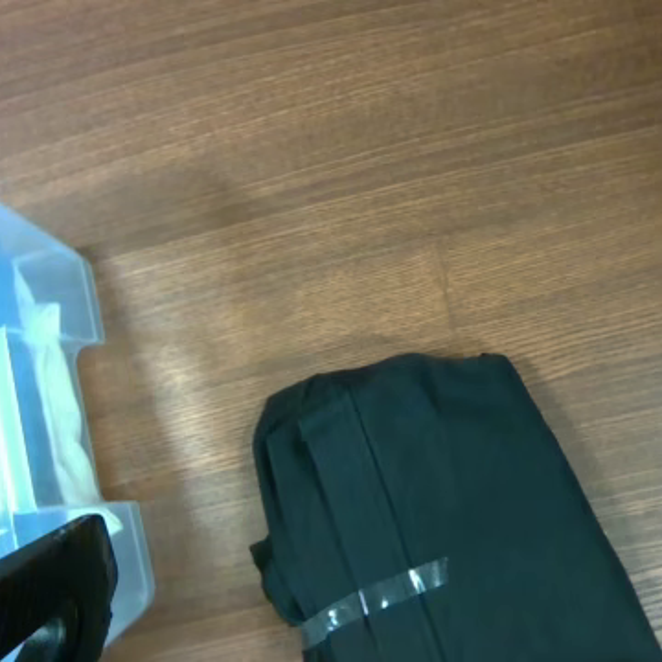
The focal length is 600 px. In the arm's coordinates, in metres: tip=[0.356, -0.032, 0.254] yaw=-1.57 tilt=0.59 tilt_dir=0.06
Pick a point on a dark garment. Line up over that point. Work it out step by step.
Dark garment: at (412, 467)
Where the gripper would land: (430, 461)
Offset right in the image ≈ -0.009 m
Offset up in the image ≈ -0.004 m
Image right, in the arm's axes = (cos(yaw), sin(yaw)) = (cos(-1.57), sin(-1.57)) = (0.001, -1.000)
Image up, in the arm's axes = (-sin(yaw), cos(yaw)) = (1.000, 0.001)
Move = offset right · image right + offset up · image up = -0.009 · (0.001, -1.000) + (-0.004) · (1.000, 0.001) = (-0.004, 0.009) m
New position = tip + move = (0.356, -0.032) + (-0.004, 0.009) = (0.352, -0.023) m
Length of the move = √((-0.004)² + 0.009²) = 0.010 m
Lined up to begin with (within 0.02 m)? 0.010 < 0.02, so yes
